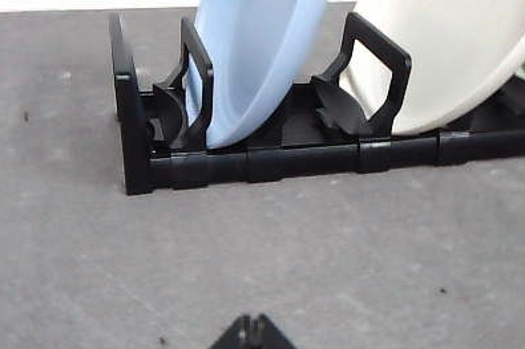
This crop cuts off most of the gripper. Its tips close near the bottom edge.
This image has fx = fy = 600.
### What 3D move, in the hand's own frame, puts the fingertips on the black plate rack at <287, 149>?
Right by 24 millimetres, down by 27 millimetres and forward by 268 millimetres

